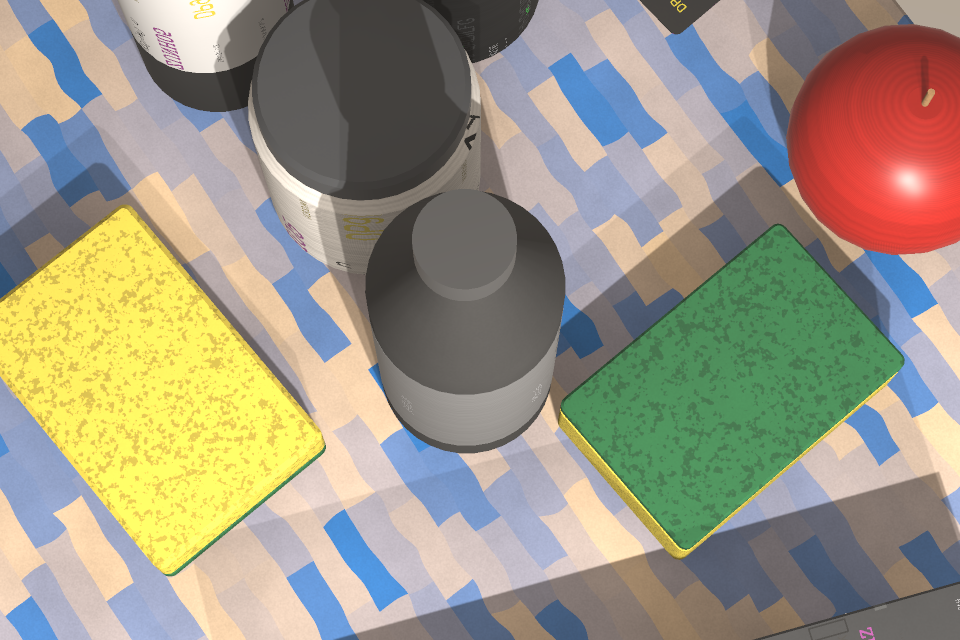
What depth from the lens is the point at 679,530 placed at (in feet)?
2.309

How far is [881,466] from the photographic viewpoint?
29.20 inches

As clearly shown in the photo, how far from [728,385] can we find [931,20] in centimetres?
96.3

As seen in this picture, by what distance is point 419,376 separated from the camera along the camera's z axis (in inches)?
25.14

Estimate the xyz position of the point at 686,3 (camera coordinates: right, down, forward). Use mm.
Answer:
(78, -120, 785)

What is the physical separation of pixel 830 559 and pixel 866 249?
11.1cm

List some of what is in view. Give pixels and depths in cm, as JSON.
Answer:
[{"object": "jar", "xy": [361, 120], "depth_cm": 67.1}, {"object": "sponge", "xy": [728, 390], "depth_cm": 71.6}]

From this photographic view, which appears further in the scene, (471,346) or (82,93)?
(82,93)

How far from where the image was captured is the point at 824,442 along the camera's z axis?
2.440ft

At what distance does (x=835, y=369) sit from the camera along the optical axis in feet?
2.356

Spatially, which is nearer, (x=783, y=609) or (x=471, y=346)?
(x=471, y=346)

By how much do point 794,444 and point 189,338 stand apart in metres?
0.214

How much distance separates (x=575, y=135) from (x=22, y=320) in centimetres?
21.3

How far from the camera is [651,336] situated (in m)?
0.721

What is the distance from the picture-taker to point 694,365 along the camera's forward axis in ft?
2.357

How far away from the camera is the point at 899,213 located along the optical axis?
704mm

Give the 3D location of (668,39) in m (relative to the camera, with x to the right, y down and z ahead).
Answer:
(0.071, -0.106, 0.783)

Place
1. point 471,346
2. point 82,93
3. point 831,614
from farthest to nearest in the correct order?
point 82,93 > point 831,614 > point 471,346
